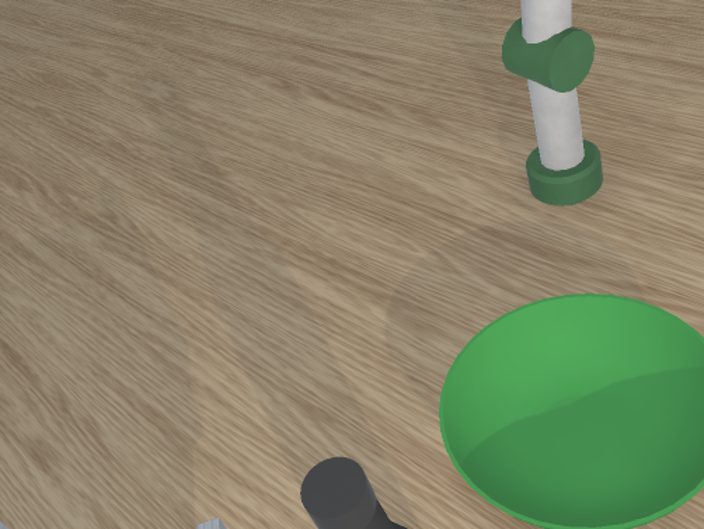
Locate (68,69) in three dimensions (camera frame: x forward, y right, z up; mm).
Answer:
(1342, -466, 320)

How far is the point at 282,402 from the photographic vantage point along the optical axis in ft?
2.319

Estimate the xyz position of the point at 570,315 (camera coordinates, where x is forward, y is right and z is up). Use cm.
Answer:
(63.1, 16.7, -3.9)

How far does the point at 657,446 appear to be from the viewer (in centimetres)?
57.4

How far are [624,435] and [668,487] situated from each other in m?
0.056

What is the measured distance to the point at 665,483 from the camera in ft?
1.789

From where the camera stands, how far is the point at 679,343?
0.585m

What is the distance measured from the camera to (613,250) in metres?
0.722

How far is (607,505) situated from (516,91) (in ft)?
1.716

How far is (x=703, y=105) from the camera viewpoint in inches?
32.46

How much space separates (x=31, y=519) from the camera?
0.693 metres

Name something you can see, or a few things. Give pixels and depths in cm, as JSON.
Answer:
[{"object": "bowl", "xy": [588, 413], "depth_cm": 61.0}]

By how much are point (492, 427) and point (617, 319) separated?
0.124 metres

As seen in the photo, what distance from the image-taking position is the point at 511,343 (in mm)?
635

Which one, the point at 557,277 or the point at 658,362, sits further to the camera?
the point at 557,277

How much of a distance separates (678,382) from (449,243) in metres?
0.266
